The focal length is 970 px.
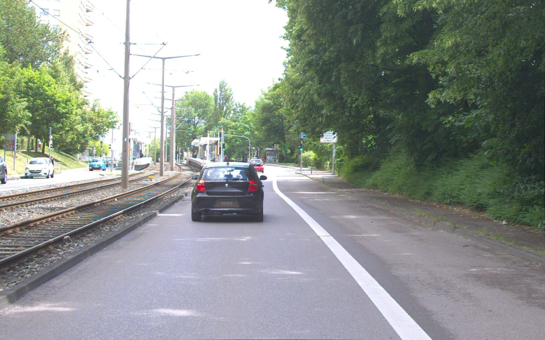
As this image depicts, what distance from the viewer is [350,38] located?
3332 cm

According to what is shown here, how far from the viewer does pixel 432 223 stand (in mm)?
22749

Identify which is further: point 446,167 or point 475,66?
point 446,167

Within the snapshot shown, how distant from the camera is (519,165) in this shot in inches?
852

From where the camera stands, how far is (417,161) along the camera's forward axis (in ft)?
129

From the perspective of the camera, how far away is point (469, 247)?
55.3 ft

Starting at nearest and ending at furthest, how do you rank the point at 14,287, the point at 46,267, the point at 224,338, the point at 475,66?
the point at 224,338, the point at 14,287, the point at 46,267, the point at 475,66

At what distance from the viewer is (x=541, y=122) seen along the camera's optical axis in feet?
66.9

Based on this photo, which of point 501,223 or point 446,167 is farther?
point 446,167

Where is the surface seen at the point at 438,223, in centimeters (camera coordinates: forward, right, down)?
(2222, 384, 131)

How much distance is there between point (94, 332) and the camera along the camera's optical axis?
8386 millimetres

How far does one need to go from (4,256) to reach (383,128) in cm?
4220

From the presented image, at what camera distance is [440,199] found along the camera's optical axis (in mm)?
31107

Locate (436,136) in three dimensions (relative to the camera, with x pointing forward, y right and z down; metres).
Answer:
(35.14, 6.00, -1.09)

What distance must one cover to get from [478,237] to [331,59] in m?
15.5

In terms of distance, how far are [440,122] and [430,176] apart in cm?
442

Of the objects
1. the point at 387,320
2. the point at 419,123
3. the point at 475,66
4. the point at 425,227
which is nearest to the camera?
the point at 387,320

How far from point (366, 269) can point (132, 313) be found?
4752 mm

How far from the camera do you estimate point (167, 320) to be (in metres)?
9.22

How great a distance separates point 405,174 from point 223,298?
29.3 m

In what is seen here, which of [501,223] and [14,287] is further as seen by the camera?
[501,223]

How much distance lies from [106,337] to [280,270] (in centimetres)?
530

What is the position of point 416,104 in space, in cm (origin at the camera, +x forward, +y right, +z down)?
(3505, 526, -223)
